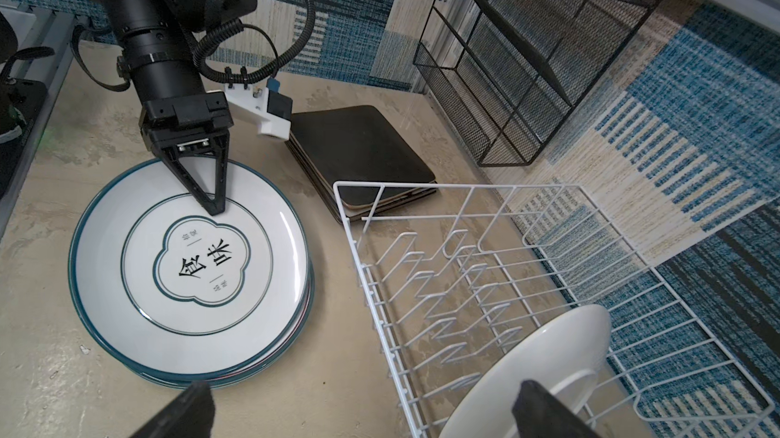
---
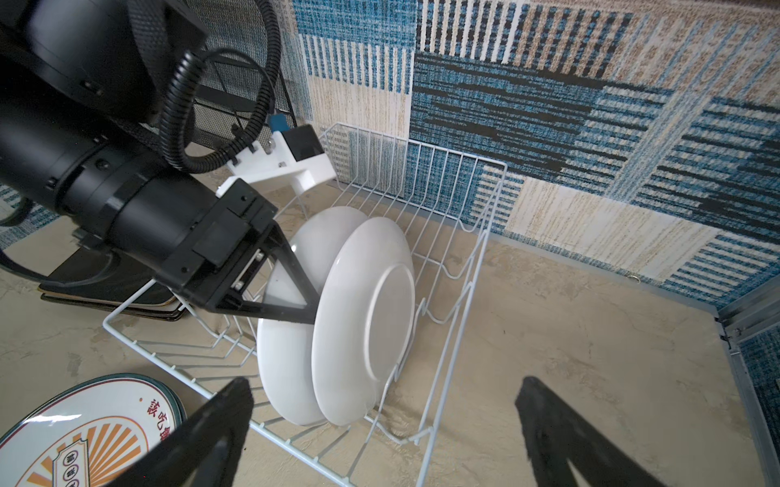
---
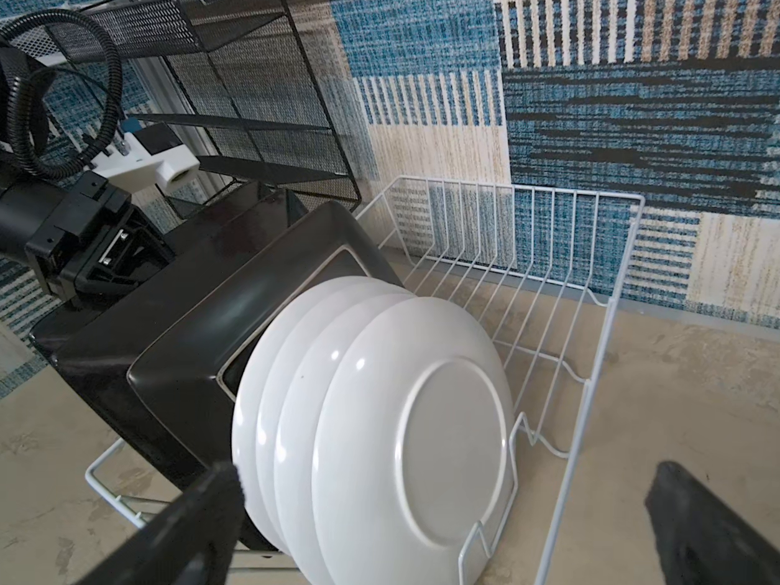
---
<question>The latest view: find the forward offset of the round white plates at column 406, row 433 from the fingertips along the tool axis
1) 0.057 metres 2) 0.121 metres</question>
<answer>2)</answer>
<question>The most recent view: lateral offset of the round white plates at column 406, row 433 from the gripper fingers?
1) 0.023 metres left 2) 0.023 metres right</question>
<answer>1)</answer>
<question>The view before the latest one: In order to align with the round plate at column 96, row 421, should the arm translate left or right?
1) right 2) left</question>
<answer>2)</answer>
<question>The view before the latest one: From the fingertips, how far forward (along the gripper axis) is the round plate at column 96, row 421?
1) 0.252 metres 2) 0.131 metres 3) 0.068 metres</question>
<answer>2)</answer>
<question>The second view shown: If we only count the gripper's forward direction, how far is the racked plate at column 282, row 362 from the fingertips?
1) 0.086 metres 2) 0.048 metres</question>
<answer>1)</answer>
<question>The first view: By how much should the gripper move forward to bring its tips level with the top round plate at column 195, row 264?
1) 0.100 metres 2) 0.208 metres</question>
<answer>2)</answer>
